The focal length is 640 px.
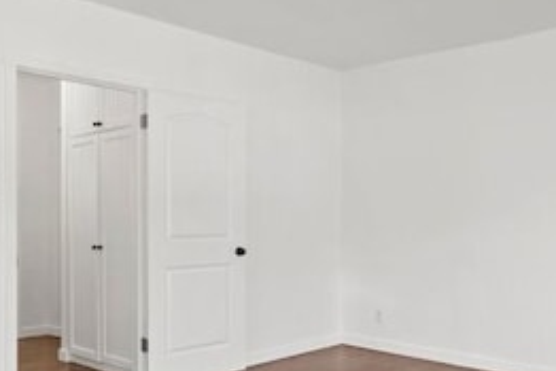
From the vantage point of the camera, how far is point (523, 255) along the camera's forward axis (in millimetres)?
4788

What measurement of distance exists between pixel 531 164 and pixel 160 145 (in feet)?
9.13

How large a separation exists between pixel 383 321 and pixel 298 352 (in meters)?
0.82

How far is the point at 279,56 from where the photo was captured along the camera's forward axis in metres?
5.68

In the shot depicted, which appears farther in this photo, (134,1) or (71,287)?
(71,287)

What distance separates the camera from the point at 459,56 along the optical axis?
17.4ft

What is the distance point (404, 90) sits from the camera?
18.7 ft

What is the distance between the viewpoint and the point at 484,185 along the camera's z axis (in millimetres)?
5065

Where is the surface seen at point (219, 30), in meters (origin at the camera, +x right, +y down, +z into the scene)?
(-0.42, -1.16, 5.00)

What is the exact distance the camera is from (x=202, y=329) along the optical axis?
493 cm

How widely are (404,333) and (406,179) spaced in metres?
1.38

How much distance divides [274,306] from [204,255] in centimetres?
93

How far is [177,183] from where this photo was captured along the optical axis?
192 inches

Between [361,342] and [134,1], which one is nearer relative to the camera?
[134,1]

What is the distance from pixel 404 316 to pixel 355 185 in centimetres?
132

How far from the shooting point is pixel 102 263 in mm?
5413

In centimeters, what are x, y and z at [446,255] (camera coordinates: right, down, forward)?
(144, 60, 531)

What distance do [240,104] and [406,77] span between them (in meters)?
1.53

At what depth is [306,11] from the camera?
4491 mm

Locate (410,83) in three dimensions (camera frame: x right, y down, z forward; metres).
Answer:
(1.19, -0.89, 5.66)
